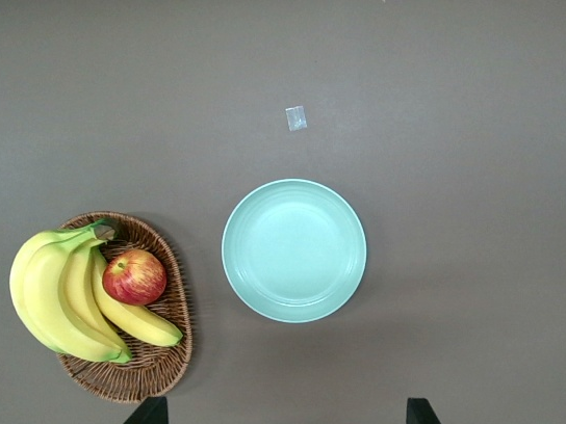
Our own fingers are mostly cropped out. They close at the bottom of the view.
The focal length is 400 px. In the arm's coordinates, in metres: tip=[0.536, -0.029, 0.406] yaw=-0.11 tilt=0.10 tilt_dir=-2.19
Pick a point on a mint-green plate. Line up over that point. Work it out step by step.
Mint-green plate: at (293, 249)
Going straight down, the gripper lands at: (321, 246)
Offset right in the picture ≈ -0.040 m
Offset up in the picture ≈ -0.004 m
Picture right, in the arm's axes = (cos(yaw), sin(yaw)) = (cos(-0.11), sin(-0.11)) = (0.994, -0.110)
Picture up, in the arm's axes = (-sin(yaw), cos(yaw)) = (0.110, 0.994)
Move = offset right × picture right + offset up × picture up = -0.040 × (0.994, -0.110) + (-0.004) × (0.110, 0.994) = (-0.040, 0.000) m
Target = tip + move = (0.536, -0.029) + (-0.040, 0.000) = (0.496, -0.029) m
Distance to move = √((-0.040)² + 0.000²) = 0.040 m
Already lined up (within 0.02 m)? 0.040 ≥ 0.02, so no
